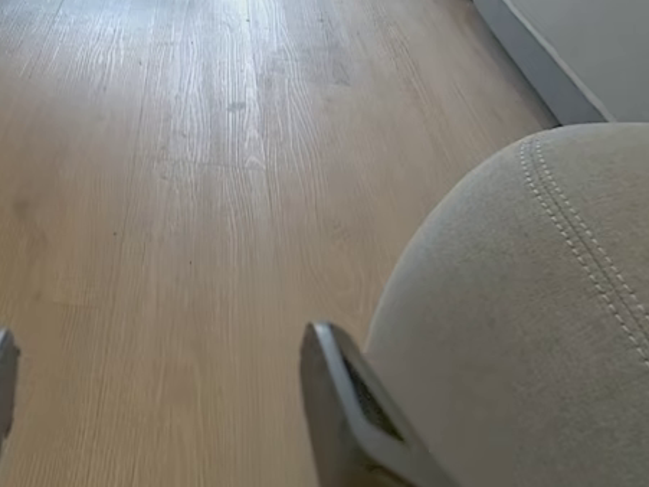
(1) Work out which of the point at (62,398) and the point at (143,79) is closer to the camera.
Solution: point at (62,398)
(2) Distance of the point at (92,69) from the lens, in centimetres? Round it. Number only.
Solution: 108
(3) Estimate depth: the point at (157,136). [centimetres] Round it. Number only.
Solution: 97
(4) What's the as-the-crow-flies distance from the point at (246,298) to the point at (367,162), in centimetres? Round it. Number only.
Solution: 35
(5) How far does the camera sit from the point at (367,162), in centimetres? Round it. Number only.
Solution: 103
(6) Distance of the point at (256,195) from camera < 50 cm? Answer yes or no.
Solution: No.
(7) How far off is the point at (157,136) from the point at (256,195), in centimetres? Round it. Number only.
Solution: 18
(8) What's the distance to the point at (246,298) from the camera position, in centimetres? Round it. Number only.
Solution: 76
